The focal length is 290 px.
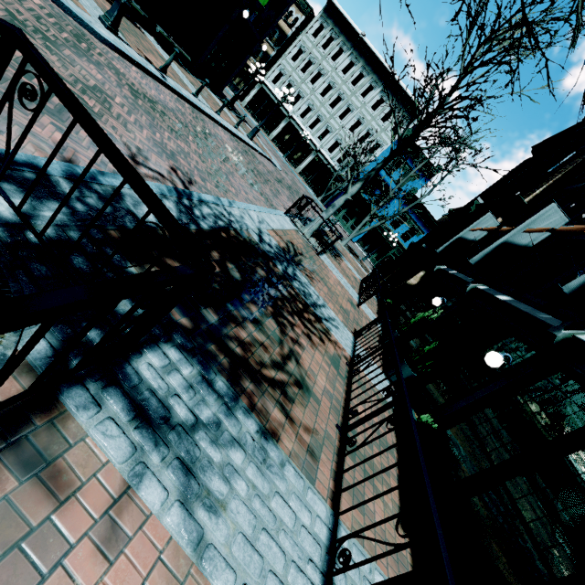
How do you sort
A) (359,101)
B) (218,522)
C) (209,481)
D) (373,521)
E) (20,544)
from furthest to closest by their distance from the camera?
1. (359,101)
2. (373,521)
3. (209,481)
4. (218,522)
5. (20,544)

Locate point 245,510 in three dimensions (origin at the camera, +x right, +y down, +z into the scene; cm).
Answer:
(-35, 163, 219)

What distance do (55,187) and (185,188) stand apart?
298 centimetres

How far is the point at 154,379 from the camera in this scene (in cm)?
229

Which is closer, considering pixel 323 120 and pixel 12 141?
pixel 12 141

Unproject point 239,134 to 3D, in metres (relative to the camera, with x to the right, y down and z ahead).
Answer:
(-2.81, -8.44, 15.66)

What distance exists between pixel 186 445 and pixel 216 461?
285 mm

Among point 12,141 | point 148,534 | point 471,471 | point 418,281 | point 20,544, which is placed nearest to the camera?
point 20,544

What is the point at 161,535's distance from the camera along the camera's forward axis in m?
1.71

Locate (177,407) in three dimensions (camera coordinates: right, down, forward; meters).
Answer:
(-0.90, 0.90, 2.30)

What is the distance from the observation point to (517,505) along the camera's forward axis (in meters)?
3.97

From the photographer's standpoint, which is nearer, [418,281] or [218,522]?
[218,522]

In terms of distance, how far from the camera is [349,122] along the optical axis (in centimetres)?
3209

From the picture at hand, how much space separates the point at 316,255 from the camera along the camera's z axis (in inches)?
432

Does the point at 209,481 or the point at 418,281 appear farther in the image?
the point at 418,281

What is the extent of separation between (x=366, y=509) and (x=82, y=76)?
317 inches

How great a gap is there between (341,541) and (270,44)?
1640 inches

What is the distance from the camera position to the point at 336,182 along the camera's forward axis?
30.7 m

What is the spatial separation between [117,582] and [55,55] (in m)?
7.11

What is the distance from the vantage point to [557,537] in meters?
3.42

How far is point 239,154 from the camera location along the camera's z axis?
12.6 metres

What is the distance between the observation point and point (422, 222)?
105ft

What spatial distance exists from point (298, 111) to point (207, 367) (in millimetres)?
37054
